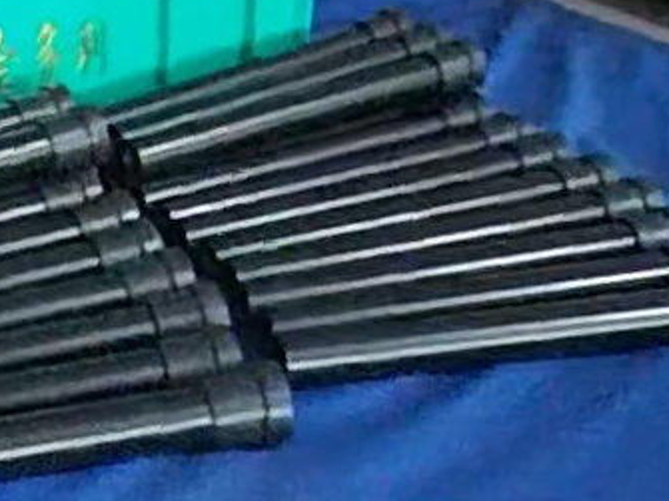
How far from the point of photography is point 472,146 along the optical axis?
0.754 metres

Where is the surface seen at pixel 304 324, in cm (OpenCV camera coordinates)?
(-1.4, 3.5, 57.6)

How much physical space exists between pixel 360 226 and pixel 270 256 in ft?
0.193

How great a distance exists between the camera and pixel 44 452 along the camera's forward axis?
480 millimetres

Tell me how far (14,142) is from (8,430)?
0.226 metres

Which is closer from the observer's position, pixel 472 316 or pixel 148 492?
pixel 148 492

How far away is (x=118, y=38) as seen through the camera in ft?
2.500

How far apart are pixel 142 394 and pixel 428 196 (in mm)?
248

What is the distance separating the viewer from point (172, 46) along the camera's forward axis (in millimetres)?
788

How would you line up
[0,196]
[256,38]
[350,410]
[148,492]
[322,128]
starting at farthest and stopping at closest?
[256,38]
[322,128]
[0,196]
[350,410]
[148,492]

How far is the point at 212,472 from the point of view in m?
0.497

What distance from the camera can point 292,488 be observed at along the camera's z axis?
49.3 cm

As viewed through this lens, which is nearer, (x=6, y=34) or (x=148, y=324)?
(x=148, y=324)

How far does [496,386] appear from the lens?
56.5cm

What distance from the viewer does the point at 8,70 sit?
714 millimetres

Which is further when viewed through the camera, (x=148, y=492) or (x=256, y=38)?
(x=256, y=38)

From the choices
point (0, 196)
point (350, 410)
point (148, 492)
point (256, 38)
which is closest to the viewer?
point (148, 492)

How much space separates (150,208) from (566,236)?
222 millimetres

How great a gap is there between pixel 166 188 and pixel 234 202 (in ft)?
0.129

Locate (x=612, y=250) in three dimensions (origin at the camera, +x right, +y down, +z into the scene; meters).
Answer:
(0.142, 0.001, 0.645)

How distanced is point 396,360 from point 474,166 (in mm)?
197

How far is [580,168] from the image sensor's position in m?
0.728

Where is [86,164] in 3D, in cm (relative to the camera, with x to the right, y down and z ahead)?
(-13.7, -4.8, 67.3)
